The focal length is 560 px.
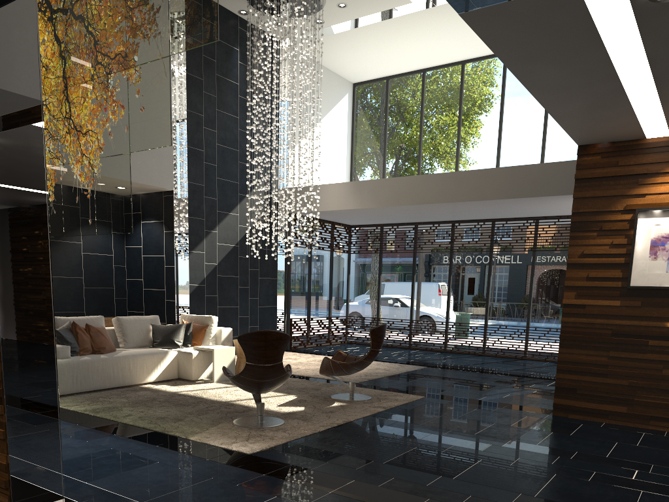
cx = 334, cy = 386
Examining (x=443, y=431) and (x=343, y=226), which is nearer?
(x=443, y=431)

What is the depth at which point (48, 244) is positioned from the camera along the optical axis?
3.18m

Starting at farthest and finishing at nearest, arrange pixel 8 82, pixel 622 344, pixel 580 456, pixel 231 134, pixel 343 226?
pixel 343 226, pixel 231 134, pixel 622 344, pixel 580 456, pixel 8 82

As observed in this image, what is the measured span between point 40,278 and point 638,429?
542 cm

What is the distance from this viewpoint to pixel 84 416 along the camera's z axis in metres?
5.49

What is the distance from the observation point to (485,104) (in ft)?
37.0

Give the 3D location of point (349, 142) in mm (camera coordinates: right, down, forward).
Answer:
(339, -5617, 12998)

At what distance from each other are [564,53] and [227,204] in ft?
24.4

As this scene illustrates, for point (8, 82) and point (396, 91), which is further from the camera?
point (396, 91)

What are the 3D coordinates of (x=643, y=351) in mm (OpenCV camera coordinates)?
(3080, -350, 5620)

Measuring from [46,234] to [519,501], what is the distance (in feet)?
10.6

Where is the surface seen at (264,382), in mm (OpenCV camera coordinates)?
(-641, -34, 5140)

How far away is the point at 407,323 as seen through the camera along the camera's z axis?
12860mm

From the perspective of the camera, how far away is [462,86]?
1147cm

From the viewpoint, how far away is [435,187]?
31.7 feet

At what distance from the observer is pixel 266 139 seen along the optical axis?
9.52 m

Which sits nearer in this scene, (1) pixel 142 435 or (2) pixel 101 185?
(2) pixel 101 185

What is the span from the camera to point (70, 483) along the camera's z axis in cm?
366

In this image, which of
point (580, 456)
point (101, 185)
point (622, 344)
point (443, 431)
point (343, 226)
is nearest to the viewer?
point (101, 185)

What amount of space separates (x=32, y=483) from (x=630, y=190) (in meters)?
5.71

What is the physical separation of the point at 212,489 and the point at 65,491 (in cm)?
90

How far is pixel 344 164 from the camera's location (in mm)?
12951

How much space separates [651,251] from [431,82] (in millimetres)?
8235
